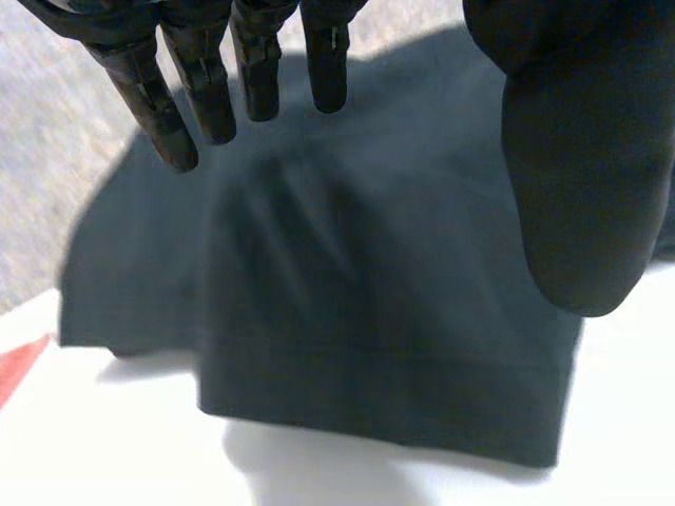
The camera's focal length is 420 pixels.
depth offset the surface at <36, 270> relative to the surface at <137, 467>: 378 mm
